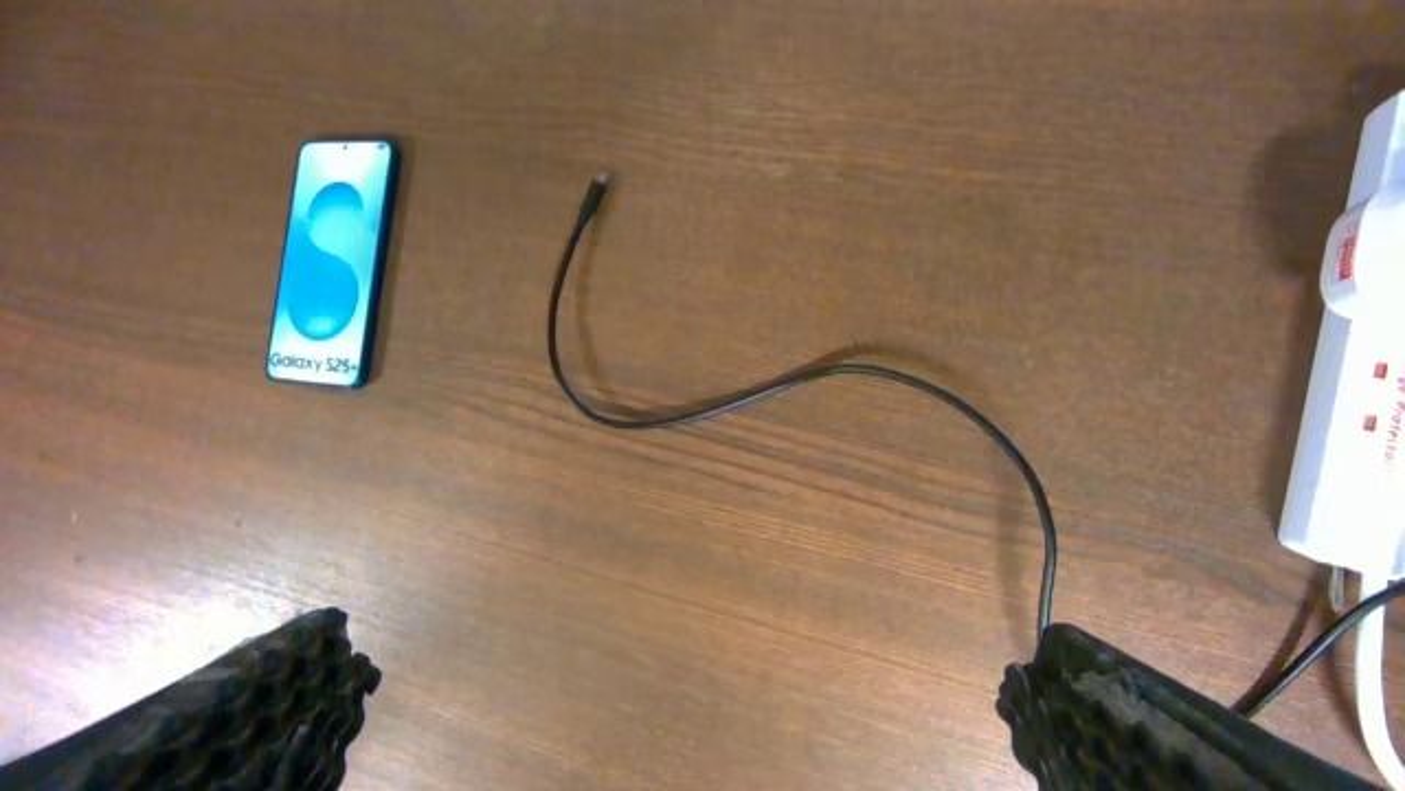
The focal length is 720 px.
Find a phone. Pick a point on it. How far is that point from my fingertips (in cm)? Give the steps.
Where the fingertips would meet: at (694, 655), depth ~ 9.5 cm
Phone: at (343, 179), depth ~ 46.0 cm
Ahead = object depth - fingertip depth = 46.0 - 9.5 = 36.5 cm
Right of the fingertips ~ -22.9 cm
Down from the fingertips ~ -17.4 cm
Straight-line distance = sqrt(ahead**2 + right**2 + down**2) = sqrt(36.5**2 + (-22.9)**2 + (-17.4)**2) = 46.5 cm
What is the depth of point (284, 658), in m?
0.080
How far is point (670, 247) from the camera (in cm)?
40.7
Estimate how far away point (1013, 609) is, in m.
0.343
